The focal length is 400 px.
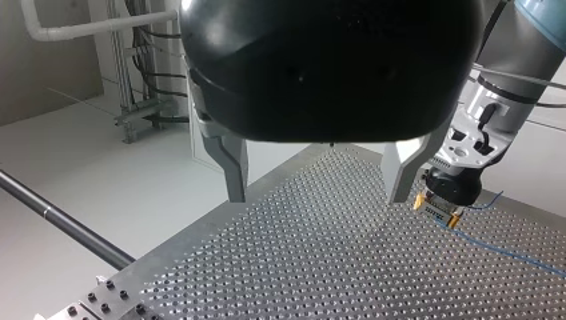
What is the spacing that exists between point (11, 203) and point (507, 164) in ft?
6.879

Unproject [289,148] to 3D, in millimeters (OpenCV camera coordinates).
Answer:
(6, -106, 1797)

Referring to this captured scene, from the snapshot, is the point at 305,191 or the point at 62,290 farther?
the point at 62,290

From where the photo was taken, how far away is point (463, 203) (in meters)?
0.562

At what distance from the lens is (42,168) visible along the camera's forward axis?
82.80 inches

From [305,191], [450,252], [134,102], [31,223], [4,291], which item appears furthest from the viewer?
[134,102]

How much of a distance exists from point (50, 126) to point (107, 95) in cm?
51.5

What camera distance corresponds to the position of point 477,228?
790 mm

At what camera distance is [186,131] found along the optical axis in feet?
8.442

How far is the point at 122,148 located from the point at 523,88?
7.330ft

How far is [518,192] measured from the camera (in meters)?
1.326

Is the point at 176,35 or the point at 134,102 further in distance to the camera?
the point at 134,102

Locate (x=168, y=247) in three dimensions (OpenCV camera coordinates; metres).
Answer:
(-0.198, 0.125, 0.678)

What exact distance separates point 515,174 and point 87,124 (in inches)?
93.11

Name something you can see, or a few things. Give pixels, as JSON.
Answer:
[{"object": "trailing cable", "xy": [497, 248]}]

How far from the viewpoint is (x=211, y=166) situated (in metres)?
2.192

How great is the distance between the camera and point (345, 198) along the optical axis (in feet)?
2.769

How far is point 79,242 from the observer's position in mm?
733
